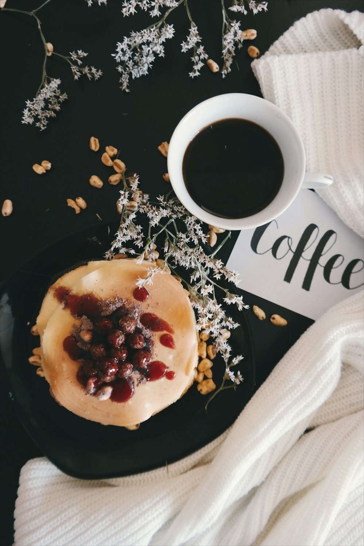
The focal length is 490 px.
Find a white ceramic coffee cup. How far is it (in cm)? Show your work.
Location: (270, 125)
Opposite edges: (175, 127), (328, 184)
Apparent span = sqrt((328 - 175)**2 + (184 - 127)**2) = 163 px
Real span ~ 10.4 cm
Depth = focal length * real span / apparent span = 490 * 10.4 / 163 = 31.3 cm
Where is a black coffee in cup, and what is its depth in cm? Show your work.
Location: (232, 168)
Opposite edges: (183, 174), (283, 161)
Apparent span = sqrt((283 - 183)**2 + (174 - 161)**2) = 101 px
Real span ~ 6.7 cm
Depth = focal length * real span / apparent span = 490 * 6.7 / 101 = 32.5 cm
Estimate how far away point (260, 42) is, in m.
0.376
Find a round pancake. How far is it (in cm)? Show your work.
Location: (156, 303)
Opposite edges: (89, 418), (154, 264)
Apparent span = sqrt((154 - 89)**2 + (418 - 264)**2) = 167 px
Real span ~ 11.1 cm
Depth = focal length * real span / apparent span = 490 * 11.1 / 167 = 32.6 cm
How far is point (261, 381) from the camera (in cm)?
37.5
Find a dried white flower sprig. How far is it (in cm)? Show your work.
Location: (180, 257)
Opposite edges: (123, 174), (240, 380)
Apparent span = sqrt((240 - 123)**2 + (380 - 174)**2) = 237 px
Real span ~ 16.3 cm
Depth = focal length * real span / apparent span = 490 * 16.3 / 237 = 33.7 cm
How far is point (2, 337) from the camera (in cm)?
34.6
